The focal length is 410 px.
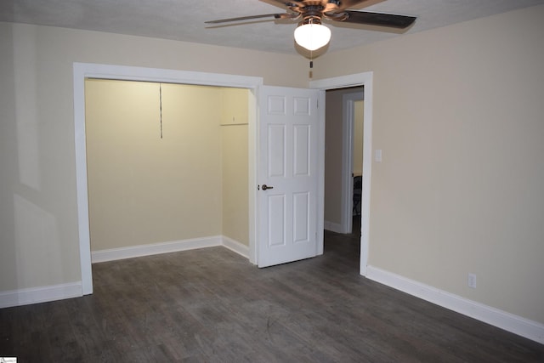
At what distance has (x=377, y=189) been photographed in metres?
4.29

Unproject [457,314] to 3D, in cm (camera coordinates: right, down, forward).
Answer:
(158, 114, 349)

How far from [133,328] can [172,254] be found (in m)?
2.10

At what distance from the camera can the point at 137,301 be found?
3.79m

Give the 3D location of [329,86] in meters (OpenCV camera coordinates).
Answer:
(0.67, -1.12, 4.82)

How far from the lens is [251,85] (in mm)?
4660

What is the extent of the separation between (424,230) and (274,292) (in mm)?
1548

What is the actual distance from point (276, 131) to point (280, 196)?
0.76 metres

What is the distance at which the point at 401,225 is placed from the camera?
4066mm

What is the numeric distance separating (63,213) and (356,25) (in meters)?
3.14

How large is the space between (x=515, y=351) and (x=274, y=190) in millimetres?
2735

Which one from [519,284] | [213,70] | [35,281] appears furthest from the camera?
[213,70]

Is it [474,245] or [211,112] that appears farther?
[211,112]

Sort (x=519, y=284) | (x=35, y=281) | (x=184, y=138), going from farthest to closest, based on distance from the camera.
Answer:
(x=184, y=138) → (x=35, y=281) → (x=519, y=284)

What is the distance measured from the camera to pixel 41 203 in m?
3.69

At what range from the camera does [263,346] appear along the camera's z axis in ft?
9.73

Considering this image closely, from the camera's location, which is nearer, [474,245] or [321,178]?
[474,245]

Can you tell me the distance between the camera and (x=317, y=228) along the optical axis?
17.0 feet

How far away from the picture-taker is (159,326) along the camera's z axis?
329cm

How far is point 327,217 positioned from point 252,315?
3538mm

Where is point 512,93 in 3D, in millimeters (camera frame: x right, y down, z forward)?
(1830, -667, 3123)

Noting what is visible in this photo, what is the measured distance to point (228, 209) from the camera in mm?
5637

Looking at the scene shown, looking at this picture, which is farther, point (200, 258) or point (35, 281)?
point (200, 258)
